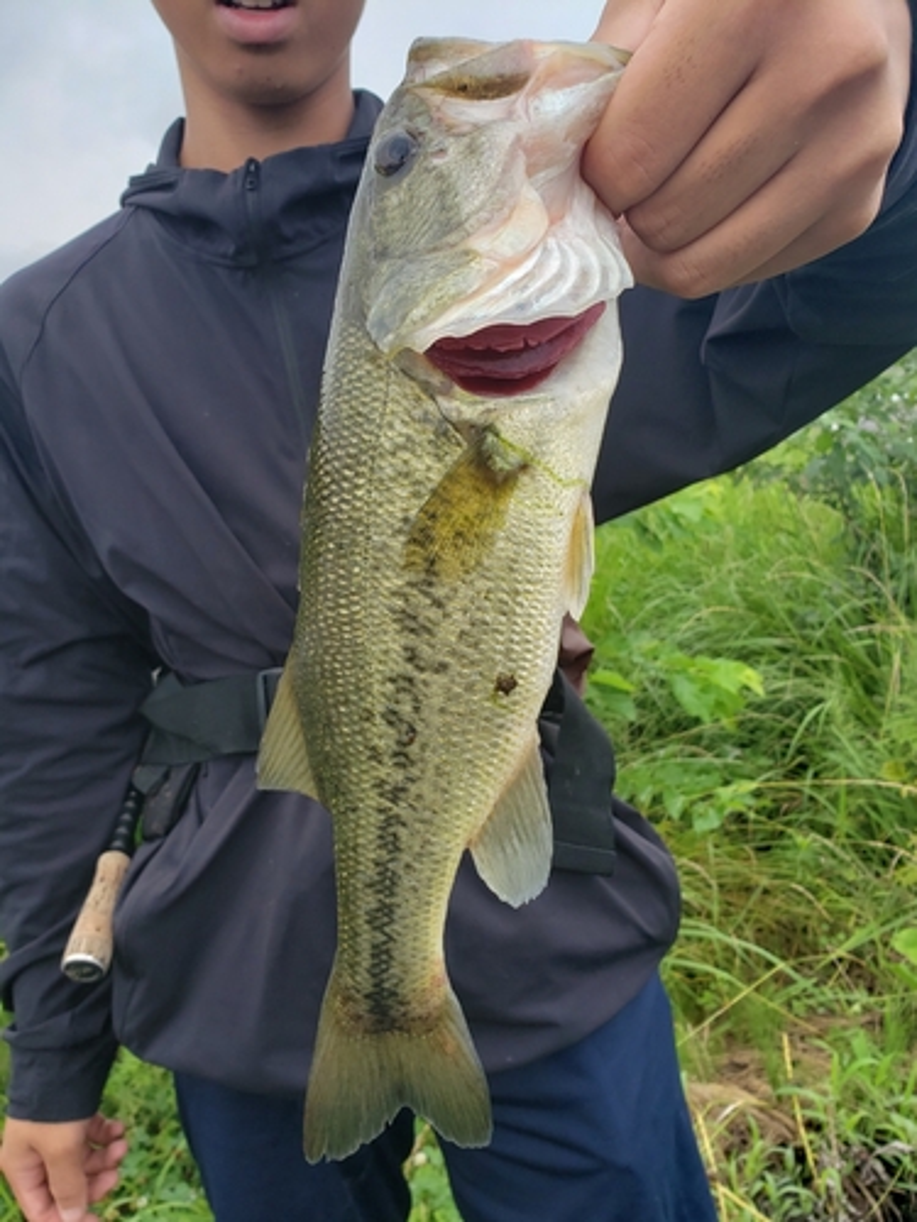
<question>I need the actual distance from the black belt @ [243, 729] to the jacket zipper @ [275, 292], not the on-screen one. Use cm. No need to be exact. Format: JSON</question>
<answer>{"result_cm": 29}</answer>
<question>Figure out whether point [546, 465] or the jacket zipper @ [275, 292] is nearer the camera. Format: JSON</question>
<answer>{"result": "point [546, 465]"}</answer>
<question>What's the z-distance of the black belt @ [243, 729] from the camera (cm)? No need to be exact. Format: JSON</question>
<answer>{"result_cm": 98}</answer>
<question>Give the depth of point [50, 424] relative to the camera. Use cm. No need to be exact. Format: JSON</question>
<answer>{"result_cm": 100}</answer>
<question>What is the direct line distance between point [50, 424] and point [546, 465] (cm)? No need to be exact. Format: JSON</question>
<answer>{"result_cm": 38}</answer>
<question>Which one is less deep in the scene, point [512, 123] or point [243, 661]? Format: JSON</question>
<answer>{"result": "point [512, 123]"}</answer>
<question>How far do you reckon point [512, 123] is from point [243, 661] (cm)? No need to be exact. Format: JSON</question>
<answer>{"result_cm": 41}</answer>
